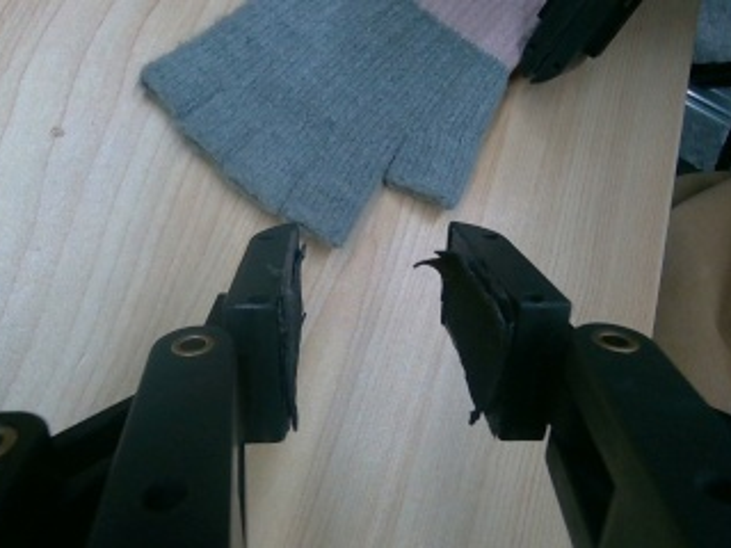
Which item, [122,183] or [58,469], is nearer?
[58,469]

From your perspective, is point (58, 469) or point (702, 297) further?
point (702, 297)

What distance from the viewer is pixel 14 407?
0.460 feet

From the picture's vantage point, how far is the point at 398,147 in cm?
18.9

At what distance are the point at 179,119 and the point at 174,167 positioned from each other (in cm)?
1.7

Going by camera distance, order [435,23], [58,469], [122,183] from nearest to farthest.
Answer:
[58,469]
[122,183]
[435,23]

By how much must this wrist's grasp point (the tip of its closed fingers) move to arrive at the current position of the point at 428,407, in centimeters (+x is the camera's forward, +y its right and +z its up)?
(5.9, 1.8, -3.9)

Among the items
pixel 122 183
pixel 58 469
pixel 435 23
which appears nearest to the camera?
pixel 58 469

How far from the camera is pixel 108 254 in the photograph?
15.7 centimetres

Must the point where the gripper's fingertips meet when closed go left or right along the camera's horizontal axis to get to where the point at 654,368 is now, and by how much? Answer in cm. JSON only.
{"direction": "right", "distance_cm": 3.7}

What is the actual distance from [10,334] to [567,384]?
154 millimetres

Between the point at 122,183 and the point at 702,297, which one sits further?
the point at 702,297

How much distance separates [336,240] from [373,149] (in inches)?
1.54

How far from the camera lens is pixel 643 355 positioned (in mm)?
74

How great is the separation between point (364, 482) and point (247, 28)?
6.66 inches

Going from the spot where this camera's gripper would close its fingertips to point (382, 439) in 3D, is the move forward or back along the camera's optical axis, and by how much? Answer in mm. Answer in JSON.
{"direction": "forward", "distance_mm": 53}

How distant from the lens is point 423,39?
204 millimetres

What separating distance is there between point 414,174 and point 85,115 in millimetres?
118

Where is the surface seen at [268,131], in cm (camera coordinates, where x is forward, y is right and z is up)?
(17.7, -3.5, 5.1)

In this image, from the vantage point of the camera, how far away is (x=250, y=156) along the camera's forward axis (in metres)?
0.173

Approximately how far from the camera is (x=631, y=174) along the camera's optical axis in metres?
0.220

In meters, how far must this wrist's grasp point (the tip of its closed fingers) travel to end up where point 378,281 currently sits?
0.065

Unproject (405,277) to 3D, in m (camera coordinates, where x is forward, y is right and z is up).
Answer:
(0.182, 0.014, -0.001)

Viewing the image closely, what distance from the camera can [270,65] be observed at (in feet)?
0.600

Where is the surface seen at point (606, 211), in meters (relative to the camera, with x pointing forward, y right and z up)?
(0.212, 0.101, 0.026)

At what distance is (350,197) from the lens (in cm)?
17.8

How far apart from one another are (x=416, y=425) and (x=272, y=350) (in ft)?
0.338
